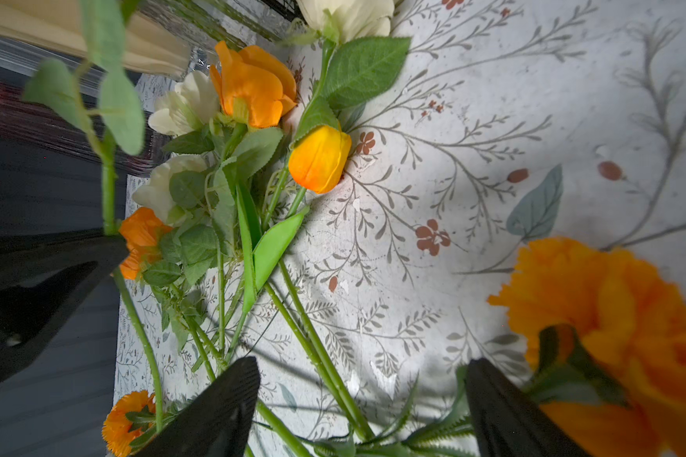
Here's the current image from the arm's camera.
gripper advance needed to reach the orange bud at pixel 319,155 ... 10.5 cm
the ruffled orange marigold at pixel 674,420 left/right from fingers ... 7.3 cm right
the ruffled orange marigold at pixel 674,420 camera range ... 6.3 cm
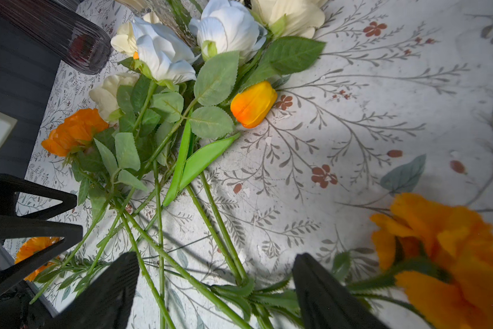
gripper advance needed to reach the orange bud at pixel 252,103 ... 12.0 cm
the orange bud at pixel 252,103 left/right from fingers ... 3.1 cm right
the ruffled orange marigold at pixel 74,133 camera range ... 33.2 cm
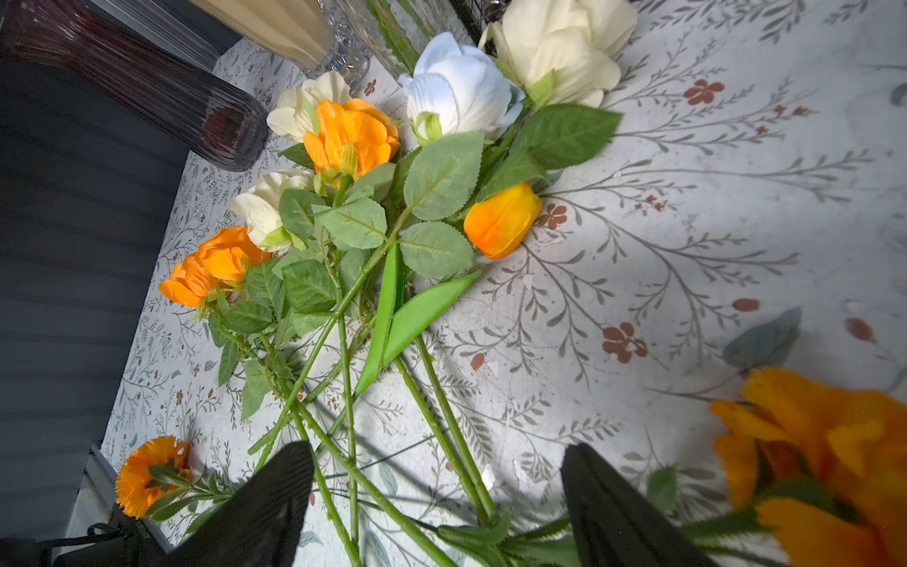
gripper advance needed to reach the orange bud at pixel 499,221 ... 10.8 cm
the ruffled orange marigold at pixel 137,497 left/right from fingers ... 29.6 cm left
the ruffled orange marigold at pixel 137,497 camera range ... 31.0 cm
